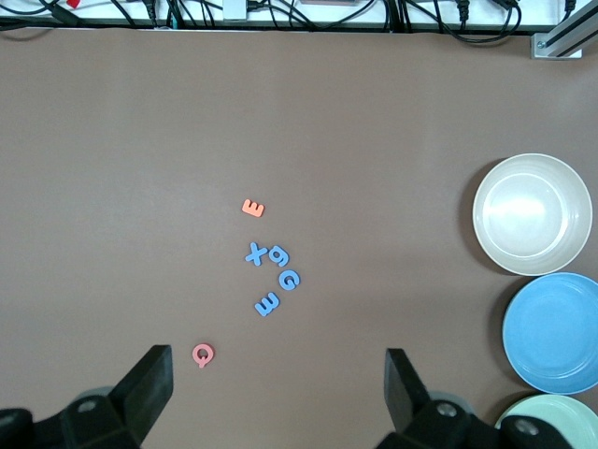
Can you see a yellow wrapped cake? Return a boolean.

False

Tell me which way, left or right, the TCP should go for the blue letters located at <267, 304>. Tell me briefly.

Hmm, left.

